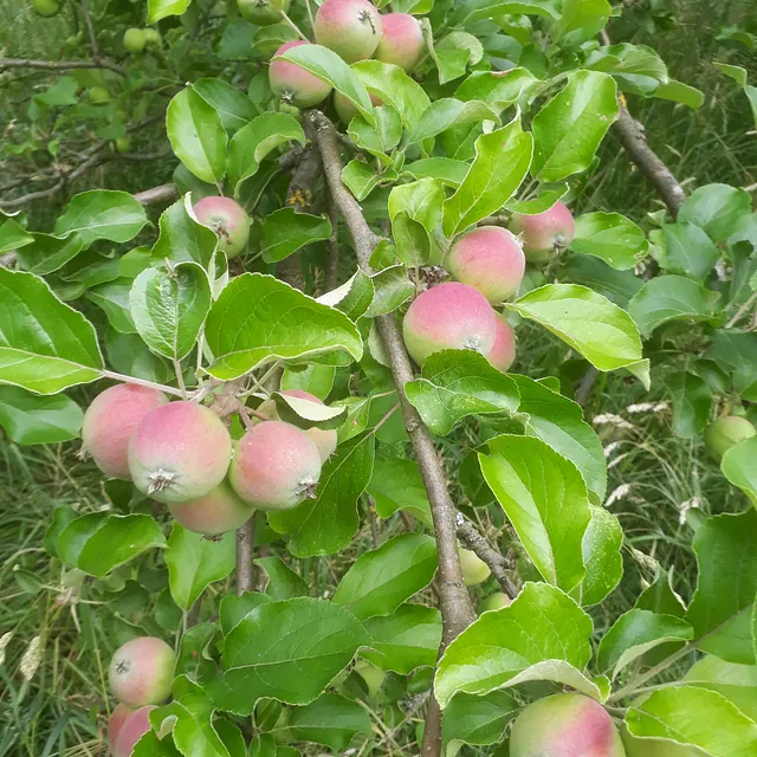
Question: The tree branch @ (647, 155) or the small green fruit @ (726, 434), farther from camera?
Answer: tree branch

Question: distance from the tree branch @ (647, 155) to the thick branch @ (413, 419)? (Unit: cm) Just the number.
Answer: 43.7

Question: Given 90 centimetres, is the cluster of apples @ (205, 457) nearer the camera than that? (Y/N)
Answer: Y

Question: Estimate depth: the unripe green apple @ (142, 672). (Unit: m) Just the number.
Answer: 0.621

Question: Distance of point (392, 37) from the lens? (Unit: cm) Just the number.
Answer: 68.9

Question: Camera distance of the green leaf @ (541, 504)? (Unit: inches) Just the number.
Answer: 19.2

